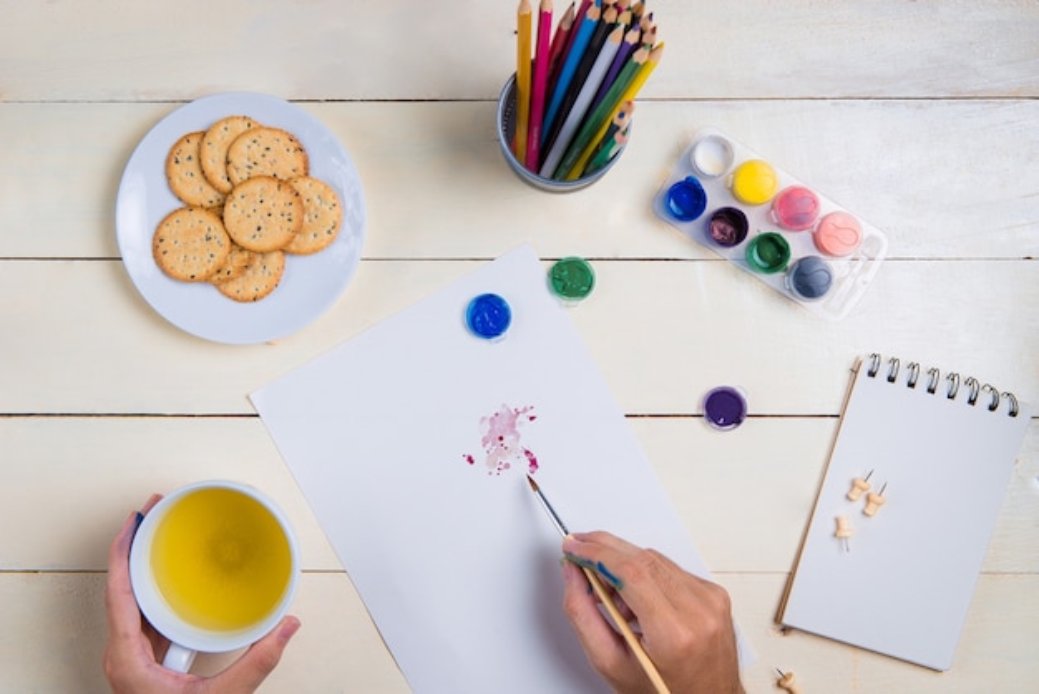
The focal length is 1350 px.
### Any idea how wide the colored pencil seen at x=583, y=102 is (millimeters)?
8 millimeters.

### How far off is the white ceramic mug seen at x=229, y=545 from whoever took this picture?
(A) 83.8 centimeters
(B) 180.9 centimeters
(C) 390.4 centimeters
A

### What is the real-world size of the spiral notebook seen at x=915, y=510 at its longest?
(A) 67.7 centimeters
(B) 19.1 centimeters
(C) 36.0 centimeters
B

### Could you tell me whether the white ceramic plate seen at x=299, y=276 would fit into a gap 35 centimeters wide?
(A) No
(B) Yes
B

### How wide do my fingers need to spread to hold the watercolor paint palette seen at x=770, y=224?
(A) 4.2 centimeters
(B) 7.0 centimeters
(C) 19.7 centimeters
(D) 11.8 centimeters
B

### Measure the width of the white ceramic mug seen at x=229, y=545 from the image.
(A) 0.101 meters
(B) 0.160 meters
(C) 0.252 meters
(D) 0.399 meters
A

